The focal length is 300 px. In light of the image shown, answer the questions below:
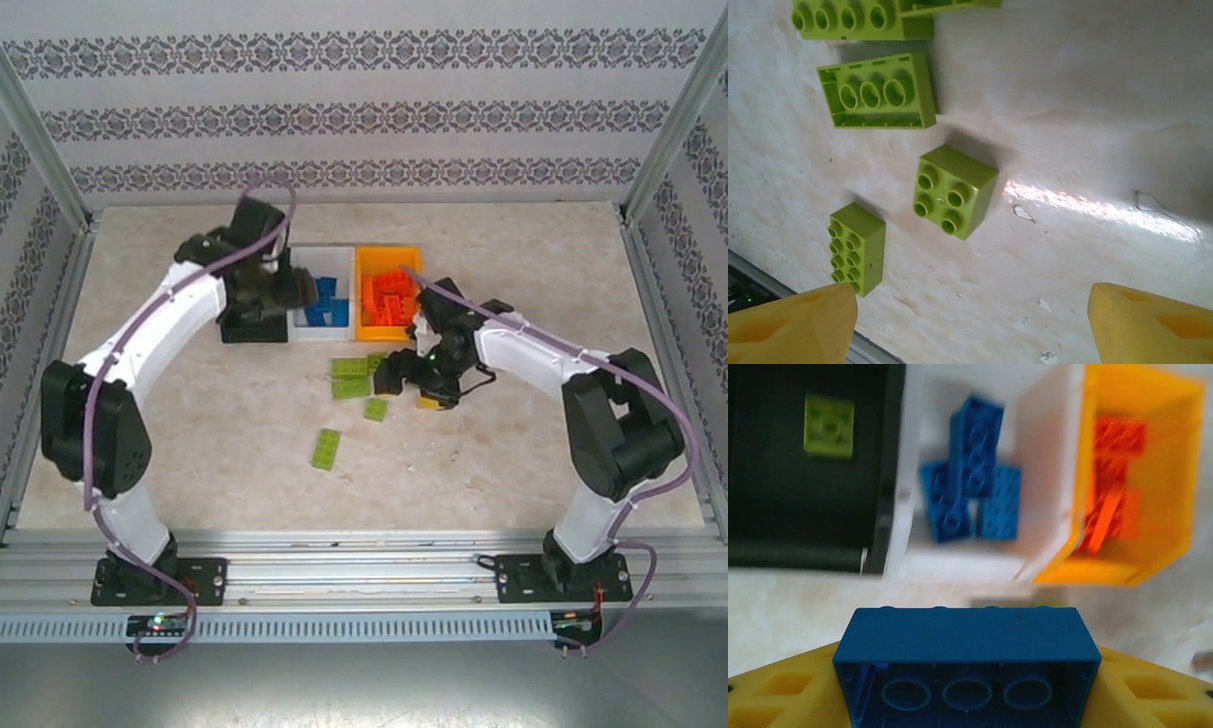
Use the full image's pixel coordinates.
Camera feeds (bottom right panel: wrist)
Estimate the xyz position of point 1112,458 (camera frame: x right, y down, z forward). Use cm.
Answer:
(14.0, -8.7, 28.3)

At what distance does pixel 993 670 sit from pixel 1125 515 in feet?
0.84

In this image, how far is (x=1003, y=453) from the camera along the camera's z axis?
0.27 metres

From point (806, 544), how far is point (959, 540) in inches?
4.36

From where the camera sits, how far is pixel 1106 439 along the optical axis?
27.4cm

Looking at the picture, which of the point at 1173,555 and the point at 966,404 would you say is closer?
the point at 966,404

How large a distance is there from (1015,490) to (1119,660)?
19.5 cm

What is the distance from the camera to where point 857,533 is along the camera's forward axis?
0.24m

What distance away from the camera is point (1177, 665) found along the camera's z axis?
360 mm

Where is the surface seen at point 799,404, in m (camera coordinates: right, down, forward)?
(-0.124, -0.108, 0.221)

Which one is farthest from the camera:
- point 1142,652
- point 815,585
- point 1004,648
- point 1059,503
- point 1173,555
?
point 1142,652

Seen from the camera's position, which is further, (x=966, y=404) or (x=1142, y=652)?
(x=1142, y=652)

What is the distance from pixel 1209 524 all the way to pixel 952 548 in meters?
0.34

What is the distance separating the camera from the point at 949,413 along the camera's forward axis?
25.5 cm

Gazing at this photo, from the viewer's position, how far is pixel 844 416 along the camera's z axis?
0.701 feet

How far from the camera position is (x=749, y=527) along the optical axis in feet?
0.71

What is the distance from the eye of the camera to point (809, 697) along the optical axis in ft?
0.20
